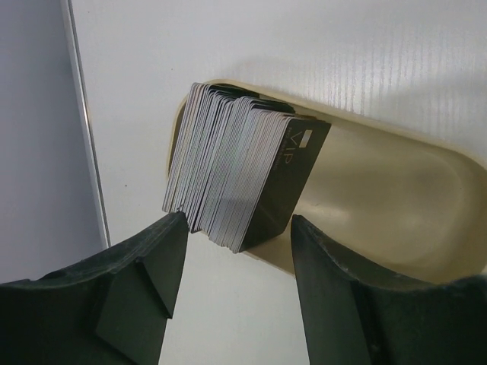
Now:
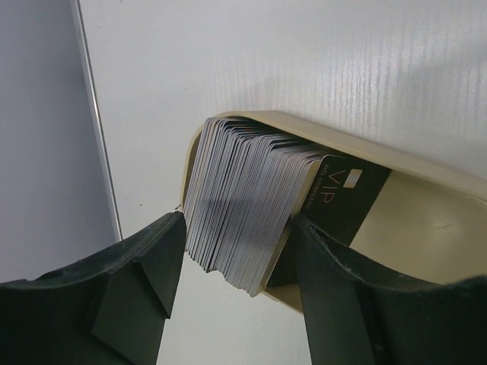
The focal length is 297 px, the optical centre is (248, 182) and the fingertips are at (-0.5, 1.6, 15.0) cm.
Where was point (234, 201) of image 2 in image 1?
[218, 160]
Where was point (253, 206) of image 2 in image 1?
[235, 163]
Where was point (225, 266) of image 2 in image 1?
[209, 225]
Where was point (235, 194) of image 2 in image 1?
[219, 152]
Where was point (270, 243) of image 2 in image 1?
[250, 199]
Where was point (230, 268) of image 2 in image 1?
[214, 227]
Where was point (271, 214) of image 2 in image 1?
[251, 168]
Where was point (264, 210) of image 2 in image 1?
[245, 165]
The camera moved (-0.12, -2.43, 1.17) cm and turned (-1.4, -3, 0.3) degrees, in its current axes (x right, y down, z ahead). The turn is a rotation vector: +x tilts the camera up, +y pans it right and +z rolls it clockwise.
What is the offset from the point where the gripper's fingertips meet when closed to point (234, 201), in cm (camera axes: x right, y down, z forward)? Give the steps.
In image 1: (218, 160)
Lens distortion: small
Corrected for the turn = (218, 160) rotated by (1.4, 3, -0.3) degrees = (233, 153)
Shift in y = 153 - 201 = -48 px
Pixels from centre = 153 - 182 = -29 px
Depth = (focal length * move down - pixels from centre * move ahead) / shift = (297 * (-2.43) - (-29) * 1.17) / (-48) = (-721.71 - (-33.93)) / (-48) = -687.78 / (-48) = 14.3 cm
Right of the camera = (x - centre x) * depth / focal length = (234 - 248) * 14.3 / 297 = -0.7 cm
Down from the camera = (y - centre y) * depth / focal length = (201 - 182) * 14.3 / 297 = 0.9 cm
Offset = (right, down, depth) - fingertips = (-0.7, 0.9, 14.3) - (-0.5, 1.6, 15.0) = (-0.2, -0.7, -0.7) cm
Between the fingers? yes
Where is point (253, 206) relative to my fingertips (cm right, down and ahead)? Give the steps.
In image 1: (235, 163)
Lens distortion: small
Corrected for the turn = (235, 163) rotated by (1.4, 3, -0.3) degrees = (250, 156)
Shift in y = 156 - 206 = -50 px
Pixels from centre = 156 - 182 = -26 px
Depth = (focal length * move down - pixels from centre * move ahead) / shift = (297 * (-2.43) - (-26) * 1.17) / (-50) = (-721.71 - (-30.42)) / (-50) = -691.29 / (-50) = 13.8 cm
Right of the camera = (x - centre x) * depth / focal length = (253 - 248) * 13.8 / 297 = 0.2 cm
Down from the camera = (y - centre y) * depth / focal length = (206 - 182) * 13.8 / 297 = 1.1 cm
Offset = (right, down, depth) - fingertips = (0.2, 1.1, 13.8) - (-0.5, 1.6, 15.0) = (0.7, -0.5, -1.2) cm
Between the fingers? maybe
